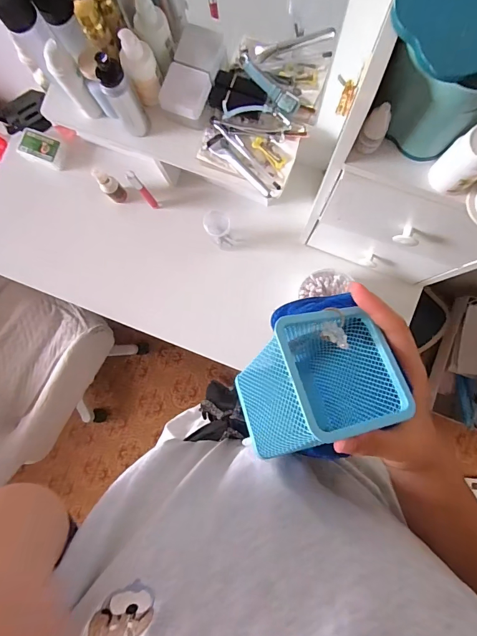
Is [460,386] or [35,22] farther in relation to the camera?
[460,386]

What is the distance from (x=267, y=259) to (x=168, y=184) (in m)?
0.229

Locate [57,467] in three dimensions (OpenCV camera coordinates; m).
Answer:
(-0.698, 0.576, 1.426)

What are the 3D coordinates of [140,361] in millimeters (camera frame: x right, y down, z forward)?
(-376, 166, 1422)

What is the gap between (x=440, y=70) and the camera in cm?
25.4

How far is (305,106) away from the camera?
541mm

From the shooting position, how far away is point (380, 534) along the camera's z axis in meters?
0.246

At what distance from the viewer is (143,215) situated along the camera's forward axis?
71.1cm

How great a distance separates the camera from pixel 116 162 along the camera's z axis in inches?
27.32

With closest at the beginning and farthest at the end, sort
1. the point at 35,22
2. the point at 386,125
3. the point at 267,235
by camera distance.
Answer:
the point at 386,125 < the point at 35,22 < the point at 267,235

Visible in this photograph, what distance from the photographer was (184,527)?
265mm

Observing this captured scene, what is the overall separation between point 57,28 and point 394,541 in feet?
2.237

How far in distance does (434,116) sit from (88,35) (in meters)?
0.462

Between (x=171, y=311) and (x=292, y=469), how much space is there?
18.81 inches

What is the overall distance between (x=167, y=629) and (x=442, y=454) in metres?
0.216

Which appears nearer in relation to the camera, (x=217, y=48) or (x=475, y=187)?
(x=475, y=187)

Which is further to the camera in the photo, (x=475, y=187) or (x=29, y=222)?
(x=29, y=222)

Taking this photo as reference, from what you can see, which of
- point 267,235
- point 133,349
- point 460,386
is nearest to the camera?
point 267,235

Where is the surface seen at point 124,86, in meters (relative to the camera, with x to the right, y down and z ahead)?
(-0.150, -0.304, 0.484)

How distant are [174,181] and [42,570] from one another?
2.034 feet

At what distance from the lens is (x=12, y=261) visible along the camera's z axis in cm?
73.8

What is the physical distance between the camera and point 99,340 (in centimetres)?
95.8

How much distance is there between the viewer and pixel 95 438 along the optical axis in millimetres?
1427
